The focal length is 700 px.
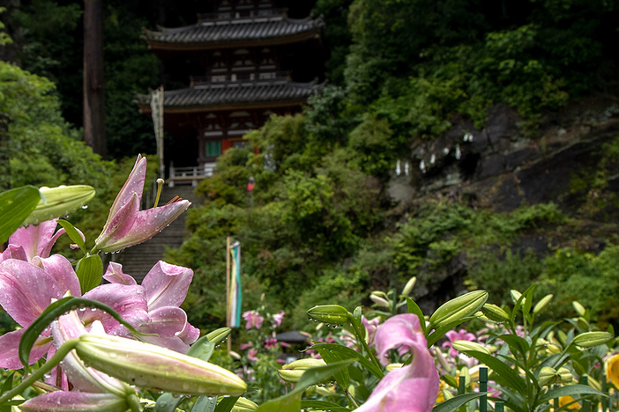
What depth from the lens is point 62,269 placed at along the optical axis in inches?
14.0

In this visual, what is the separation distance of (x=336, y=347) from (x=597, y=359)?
776 mm

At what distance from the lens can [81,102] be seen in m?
14.1

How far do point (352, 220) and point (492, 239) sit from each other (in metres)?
1.75

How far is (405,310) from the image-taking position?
11.6 ft

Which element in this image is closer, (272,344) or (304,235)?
(272,344)

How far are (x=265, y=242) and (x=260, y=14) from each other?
19.7ft

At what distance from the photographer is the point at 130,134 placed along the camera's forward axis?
13868 millimetres

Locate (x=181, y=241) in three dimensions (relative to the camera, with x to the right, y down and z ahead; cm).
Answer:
(-195, 54, 1043)

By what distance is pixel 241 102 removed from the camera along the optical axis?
11910 mm

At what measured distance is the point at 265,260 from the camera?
8.60 meters

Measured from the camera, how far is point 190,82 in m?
13.0

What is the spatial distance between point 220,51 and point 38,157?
242 inches

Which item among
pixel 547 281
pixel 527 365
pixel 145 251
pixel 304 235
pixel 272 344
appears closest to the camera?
pixel 527 365

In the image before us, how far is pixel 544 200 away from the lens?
333 inches

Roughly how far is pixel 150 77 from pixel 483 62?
24.6ft

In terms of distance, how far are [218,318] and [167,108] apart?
528 centimetres

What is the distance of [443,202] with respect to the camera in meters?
8.71

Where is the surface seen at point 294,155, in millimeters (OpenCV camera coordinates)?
(-221, -701, 9608)

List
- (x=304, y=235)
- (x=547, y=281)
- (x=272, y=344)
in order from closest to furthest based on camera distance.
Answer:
(x=272, y=344)
(x=547, y=281)
(x=304, y=235)

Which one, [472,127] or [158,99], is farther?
[158,99]

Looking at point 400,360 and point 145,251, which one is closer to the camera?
point 400,360

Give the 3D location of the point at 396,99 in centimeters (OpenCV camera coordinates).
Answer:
(118, -147, 961)
